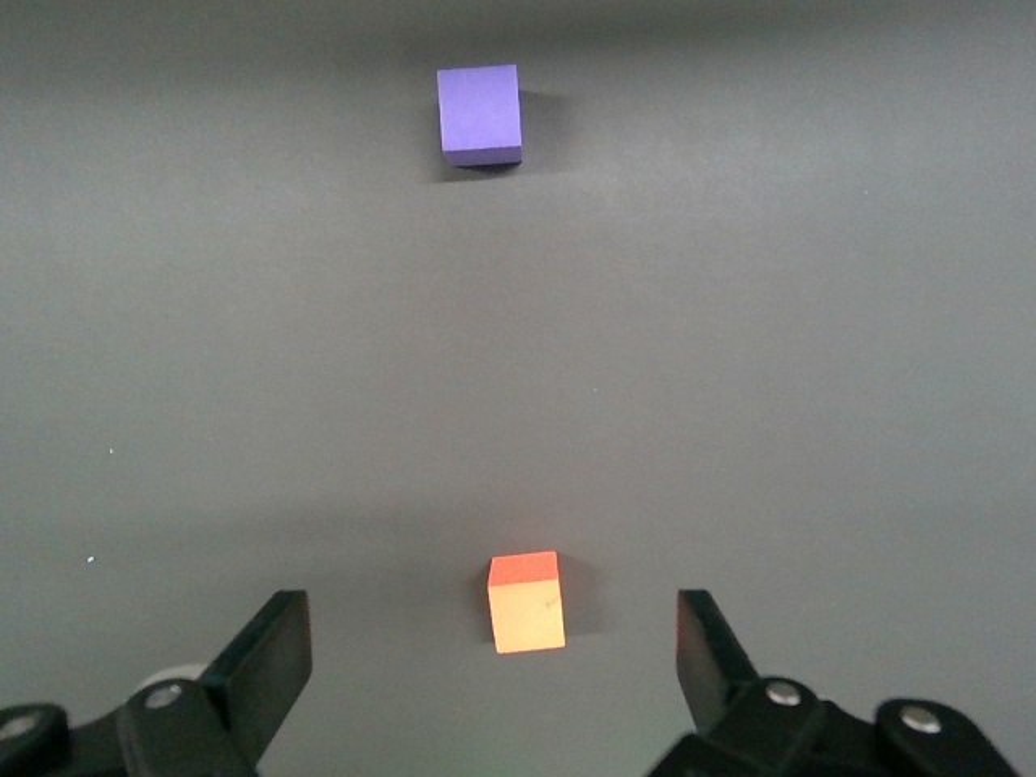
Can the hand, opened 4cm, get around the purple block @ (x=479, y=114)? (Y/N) N
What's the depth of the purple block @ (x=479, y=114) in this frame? That's 48.2cm.
